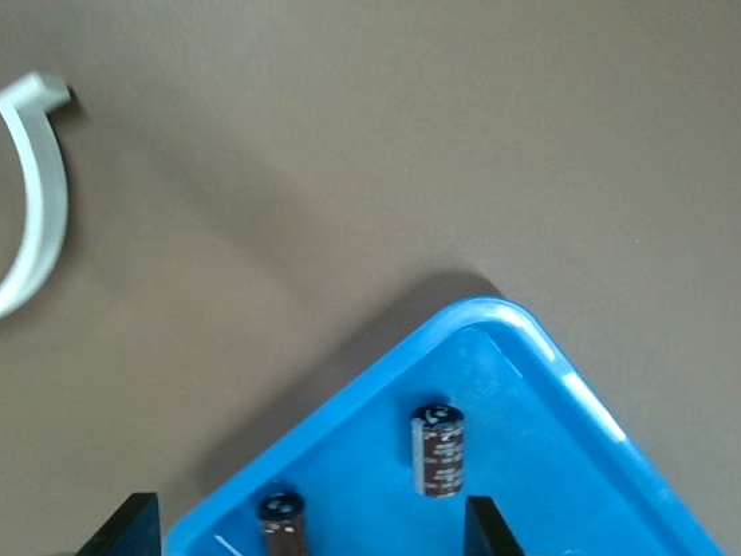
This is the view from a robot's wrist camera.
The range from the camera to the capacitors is 287 millimeters.
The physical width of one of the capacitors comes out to 28 millimeters.
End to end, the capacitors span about 52 millimeters.
